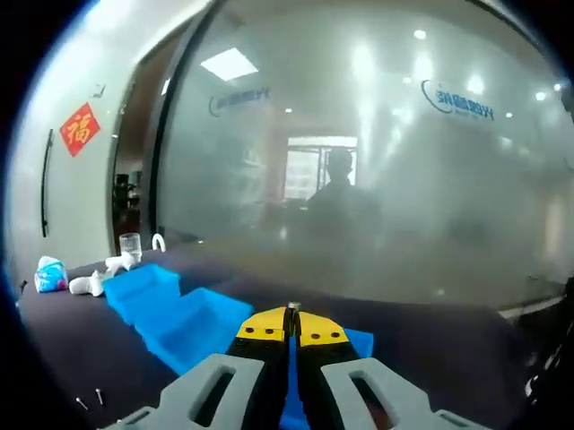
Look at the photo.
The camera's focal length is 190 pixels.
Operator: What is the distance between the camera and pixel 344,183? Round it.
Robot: 41 centimeters
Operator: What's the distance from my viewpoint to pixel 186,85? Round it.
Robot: 55 centimeters
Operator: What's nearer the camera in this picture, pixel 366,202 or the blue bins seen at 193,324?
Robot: the blue bins seen at 193,324
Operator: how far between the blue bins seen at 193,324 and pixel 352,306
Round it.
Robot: 33 centimeters
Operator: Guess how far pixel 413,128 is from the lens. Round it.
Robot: 34 centimeters
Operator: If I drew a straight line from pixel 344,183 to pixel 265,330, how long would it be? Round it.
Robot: 38 centimeters
